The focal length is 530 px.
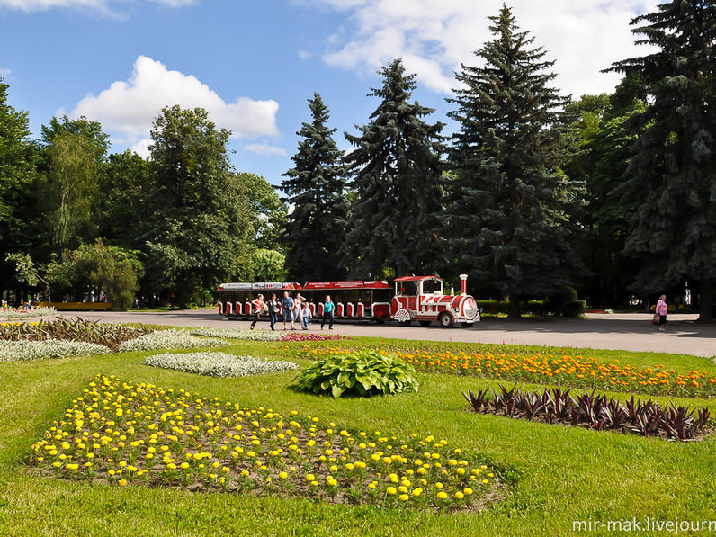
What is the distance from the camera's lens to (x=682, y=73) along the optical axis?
27.1 metres

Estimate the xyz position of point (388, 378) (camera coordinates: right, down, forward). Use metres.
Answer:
(0.47, 1.72, 8.24)

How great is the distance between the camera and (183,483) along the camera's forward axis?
4605mm

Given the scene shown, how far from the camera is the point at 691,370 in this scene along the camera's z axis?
405 inches

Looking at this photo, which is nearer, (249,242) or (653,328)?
(653,328)

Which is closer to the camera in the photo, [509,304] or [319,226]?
[509,304]

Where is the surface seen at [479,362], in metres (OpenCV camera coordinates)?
(2.56, 1.98, 10.97)

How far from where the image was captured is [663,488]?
4.24 meters

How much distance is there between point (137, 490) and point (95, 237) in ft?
187

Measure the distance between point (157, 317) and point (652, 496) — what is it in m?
37.2

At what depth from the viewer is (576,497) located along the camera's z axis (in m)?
4.15

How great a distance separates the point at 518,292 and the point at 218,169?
32.2 meters

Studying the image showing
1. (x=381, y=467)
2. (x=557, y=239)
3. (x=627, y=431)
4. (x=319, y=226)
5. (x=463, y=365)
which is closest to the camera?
(x=381, y=467)

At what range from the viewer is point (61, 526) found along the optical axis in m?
3.78

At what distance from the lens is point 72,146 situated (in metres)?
52.5

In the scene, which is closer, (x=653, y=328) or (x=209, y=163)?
(x=653, y=328)

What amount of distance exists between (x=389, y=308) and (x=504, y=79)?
1663cm

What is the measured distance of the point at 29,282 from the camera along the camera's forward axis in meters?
48.8

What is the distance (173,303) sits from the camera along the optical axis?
189 ft

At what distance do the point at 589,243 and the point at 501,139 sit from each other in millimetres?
12981

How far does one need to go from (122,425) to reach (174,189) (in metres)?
46.3

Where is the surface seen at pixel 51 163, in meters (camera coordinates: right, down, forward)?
(-29.83, -10.26, 52.07)

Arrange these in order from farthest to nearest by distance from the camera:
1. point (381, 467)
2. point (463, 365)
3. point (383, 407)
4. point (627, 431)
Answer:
point (463, 365) → point (383, 407) → point (627, 431) → point (381, 467)
